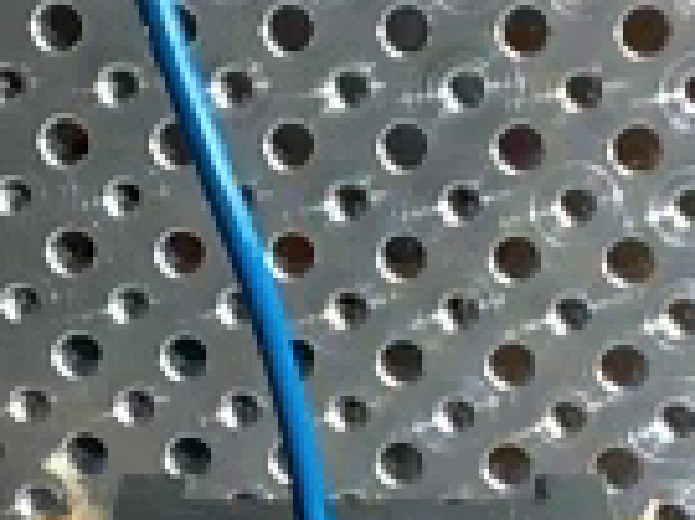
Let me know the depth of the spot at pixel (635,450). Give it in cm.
About 28.5 cm.
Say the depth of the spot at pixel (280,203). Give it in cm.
About 27.6 cm.
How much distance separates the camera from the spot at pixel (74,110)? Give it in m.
About 0.274 m.
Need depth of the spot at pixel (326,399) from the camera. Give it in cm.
About 28.5 cm.
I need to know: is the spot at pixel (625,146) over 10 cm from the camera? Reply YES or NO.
YES.
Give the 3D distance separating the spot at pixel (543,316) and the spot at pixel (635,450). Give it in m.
About 0.031 m.
